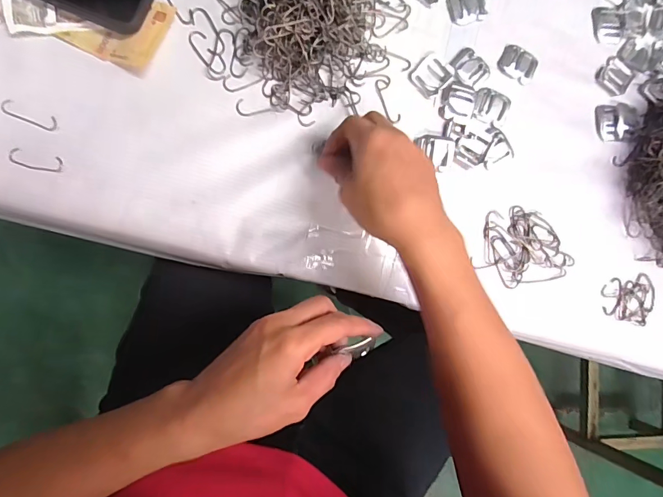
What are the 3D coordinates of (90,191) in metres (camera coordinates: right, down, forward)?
(-0.198, -0.046, 0.316)

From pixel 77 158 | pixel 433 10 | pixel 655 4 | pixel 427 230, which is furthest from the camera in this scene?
pixel 655 4

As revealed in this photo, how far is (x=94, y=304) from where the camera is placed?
1019mm

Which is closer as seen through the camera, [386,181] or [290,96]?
[386,181]

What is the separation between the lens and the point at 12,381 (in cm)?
97.1

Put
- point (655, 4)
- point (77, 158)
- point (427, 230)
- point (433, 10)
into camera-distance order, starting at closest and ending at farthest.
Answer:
point (427, 230) → point (77, 158) → point (433, 10) → point (655, 4)

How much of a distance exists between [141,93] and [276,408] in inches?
10.60

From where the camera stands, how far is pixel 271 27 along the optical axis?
1.059ft

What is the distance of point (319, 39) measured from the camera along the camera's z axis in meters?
0.33

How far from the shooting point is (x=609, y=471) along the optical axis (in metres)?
1.46

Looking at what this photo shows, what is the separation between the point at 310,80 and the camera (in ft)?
1.15

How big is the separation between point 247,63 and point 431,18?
0.18 m

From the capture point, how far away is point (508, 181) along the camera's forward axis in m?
0.39

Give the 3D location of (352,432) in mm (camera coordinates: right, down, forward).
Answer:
(20, 186, 407)

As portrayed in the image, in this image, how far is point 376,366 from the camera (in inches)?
16.91

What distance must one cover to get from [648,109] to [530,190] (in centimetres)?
15.0

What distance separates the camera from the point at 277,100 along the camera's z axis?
1.136 ft

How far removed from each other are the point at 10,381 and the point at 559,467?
1.22m

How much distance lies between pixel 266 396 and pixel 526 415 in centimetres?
15.6

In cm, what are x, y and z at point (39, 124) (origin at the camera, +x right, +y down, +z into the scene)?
(-23.5, -9.9, 30.7)

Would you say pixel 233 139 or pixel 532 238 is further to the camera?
pixel 532 238

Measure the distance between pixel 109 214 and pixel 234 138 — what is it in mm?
120

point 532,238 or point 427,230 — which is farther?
point 532,238
